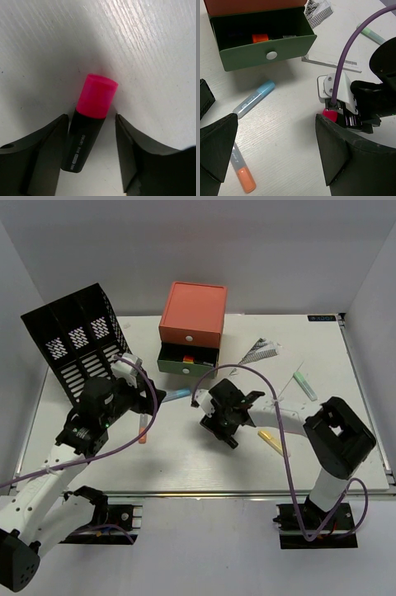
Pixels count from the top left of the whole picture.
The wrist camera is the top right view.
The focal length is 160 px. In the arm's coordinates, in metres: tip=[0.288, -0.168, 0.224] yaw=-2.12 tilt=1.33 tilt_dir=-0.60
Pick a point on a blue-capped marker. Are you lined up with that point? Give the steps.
Blue-capped marker: at (254, 99)
Where the gripper would land if lowered vertically: (260, 149)
Gap right in the image ≈ -0.022 m
Gap up in the image ≈ 0.109 m
Image right, in the arm's axes = (cos(yaw), sin(yaw)) = (cos(-2.12), sin(-2.12)) = (-0.522, -0.853)
Image up, in the arm's axes = (-sin(yaw), cos(yaw)) = (0.853, -0.522)
Move = gap right · image right + gap up · image up = -0.022 · (-0.522, -0.853) + 0.109 · (0.853, -0.522) = (0.104, -0.038) m
Goal = tip + move = (0.288, -0.168) + (0.104, -0.038) = (0.392, -0.206) m
Length of the move = √(0.104² + (-0.038)²) = 0.111 m
Lined up (within 0.02 m)? 0.111 ≥ 0.02, so no
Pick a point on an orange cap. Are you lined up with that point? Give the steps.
Orange cap: at (241, 171)
Where the gripper would land if lowered vertically: (260, 149)
Gap right in the image ≈ -0.034 m
Gap up in the image ≈ -0.044 m
Image right, in the arm's axes = (cos(yaw), sin(yaw)) = (cos(-2.12), sin(-2.12)) = (-0.522, -0.853)
Image up, in the arm's axes = (-sin(yaw), cos(yaw)) = (0.853, -0.522)
Move = gap right · image right + gap up · image up = -0.034 · (-0.522, -0.853) + (-0.044) · (0.853, -0.522) = (-0.020, 0.052) m
Goal = tip + move = (0.288, -0.168) + (-0.020, 0.052) = (0.268, -0.116) m
Length of the move = √((-0.020)² + 0.052²) = 0.056 m
Lined up (within 0.02 m)? 0.056 ≥ 0.02, so no
